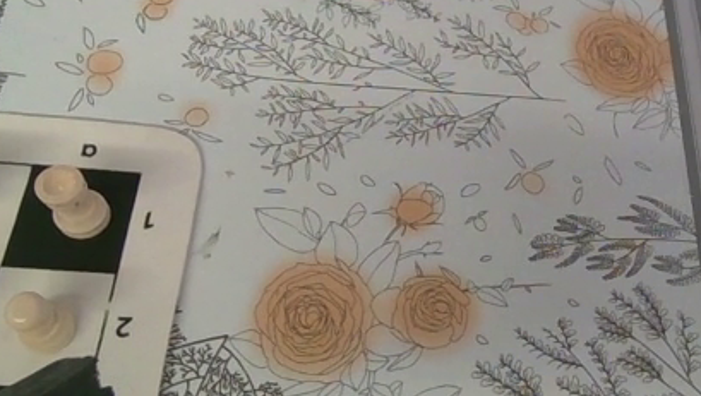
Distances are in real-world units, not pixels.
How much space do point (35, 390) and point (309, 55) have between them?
227 millimetres

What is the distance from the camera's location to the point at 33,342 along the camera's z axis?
9.64 inches

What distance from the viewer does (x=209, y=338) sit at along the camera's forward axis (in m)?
0.257

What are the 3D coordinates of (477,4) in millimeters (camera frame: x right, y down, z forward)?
(56, -86, 316)

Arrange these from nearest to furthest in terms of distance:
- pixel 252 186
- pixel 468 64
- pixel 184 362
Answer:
1. pixel 184 362
2. pixel 252 186
3. pixel 468 64

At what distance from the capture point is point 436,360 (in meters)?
0.257

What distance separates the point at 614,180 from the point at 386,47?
10.9 centimetres

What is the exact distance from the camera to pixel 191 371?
0.252 meters

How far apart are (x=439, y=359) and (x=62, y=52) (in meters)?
0.184

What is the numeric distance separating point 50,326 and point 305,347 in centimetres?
7.8

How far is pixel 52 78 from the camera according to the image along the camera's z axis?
290 mm

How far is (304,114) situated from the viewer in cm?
29.1

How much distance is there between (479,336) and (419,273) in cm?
3.1

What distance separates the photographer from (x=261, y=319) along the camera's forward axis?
26.0 cm

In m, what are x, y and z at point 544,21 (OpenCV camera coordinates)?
(0.086, -0.078, 0.314)

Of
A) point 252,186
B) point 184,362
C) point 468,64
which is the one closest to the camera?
point 184,362

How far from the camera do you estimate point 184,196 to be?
274 millimetres

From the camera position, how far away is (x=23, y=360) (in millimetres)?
251

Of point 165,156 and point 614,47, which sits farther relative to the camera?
point 614,47

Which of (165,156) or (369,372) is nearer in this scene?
(369,372)

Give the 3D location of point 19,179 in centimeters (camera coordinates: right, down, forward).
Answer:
(-11.4, -0.7, 27.4)

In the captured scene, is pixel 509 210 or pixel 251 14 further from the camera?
pixel 251 14

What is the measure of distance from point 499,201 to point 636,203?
57 millimetres
